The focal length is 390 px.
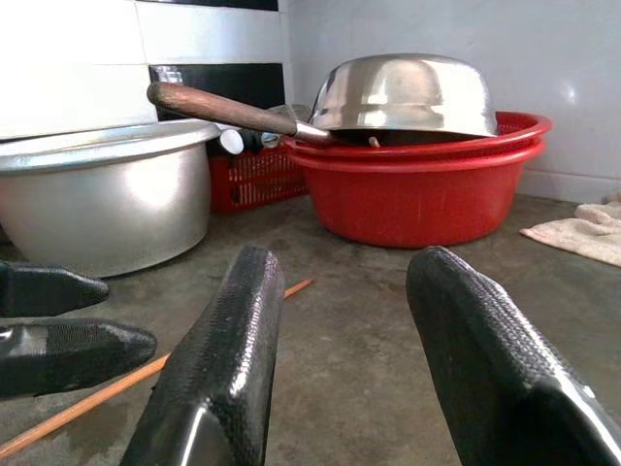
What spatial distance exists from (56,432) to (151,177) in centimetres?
20.7

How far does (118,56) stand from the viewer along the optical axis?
633mm

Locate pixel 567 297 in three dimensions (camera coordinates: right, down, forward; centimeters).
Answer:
(18.9, 5.0, 28.9)

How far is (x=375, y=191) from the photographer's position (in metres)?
0.356

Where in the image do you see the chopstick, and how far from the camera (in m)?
(98, 395), 0.223 m

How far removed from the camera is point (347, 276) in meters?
0.346

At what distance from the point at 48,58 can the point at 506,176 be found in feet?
2.091

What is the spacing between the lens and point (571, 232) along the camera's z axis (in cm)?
39.1

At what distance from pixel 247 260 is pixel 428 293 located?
4.2cm

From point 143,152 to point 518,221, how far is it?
0.391 m

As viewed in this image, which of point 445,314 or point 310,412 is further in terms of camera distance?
point 310,412

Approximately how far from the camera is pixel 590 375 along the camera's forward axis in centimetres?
21.6

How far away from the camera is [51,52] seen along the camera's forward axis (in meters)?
0.580

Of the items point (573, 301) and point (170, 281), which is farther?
point (170, 281)

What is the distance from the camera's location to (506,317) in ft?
0.219

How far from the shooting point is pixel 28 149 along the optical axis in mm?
432

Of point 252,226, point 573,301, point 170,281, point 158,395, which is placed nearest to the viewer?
point 158,395

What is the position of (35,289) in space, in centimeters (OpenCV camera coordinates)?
(-12.3, 2.7, 17.6)
